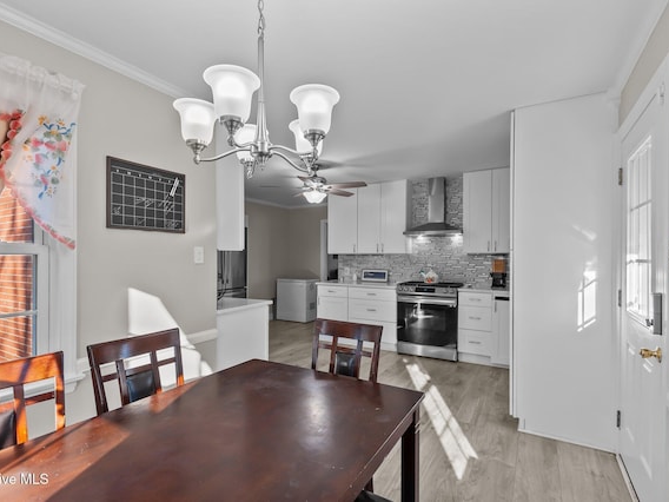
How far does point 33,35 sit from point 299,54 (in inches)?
53.0

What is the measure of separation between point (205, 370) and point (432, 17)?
2.60 m

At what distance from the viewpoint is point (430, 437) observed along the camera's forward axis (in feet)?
8.82

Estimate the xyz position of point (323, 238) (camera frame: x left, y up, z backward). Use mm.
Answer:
(244, 252, -7555)

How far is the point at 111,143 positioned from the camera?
2101 mm

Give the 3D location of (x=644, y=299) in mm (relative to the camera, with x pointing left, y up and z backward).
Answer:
(-1579, -250, -1953)

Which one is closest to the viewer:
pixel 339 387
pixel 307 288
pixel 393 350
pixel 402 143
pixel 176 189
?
pixel 339 387

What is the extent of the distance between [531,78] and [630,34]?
0.51 m

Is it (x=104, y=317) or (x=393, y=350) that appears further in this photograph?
(x=393, y=350)

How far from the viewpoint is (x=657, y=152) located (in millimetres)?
1749

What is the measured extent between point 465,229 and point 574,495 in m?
3.32

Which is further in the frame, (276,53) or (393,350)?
(393,350)

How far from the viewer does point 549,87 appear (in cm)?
253

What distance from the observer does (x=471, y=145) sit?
381 centimetres

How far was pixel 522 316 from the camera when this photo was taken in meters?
2.81

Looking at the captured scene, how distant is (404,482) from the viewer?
1438mm

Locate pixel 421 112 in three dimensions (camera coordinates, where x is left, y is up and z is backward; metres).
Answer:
(-0.69, 1.11, -2.98)

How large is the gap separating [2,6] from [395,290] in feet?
15.1

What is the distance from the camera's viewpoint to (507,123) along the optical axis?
319 cm

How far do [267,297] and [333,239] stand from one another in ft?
7.44

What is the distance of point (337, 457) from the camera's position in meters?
1.04

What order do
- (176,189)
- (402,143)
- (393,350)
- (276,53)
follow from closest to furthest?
(276,53), (176,189), (402,143), (393,350)

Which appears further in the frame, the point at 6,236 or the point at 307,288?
the point at 307,288
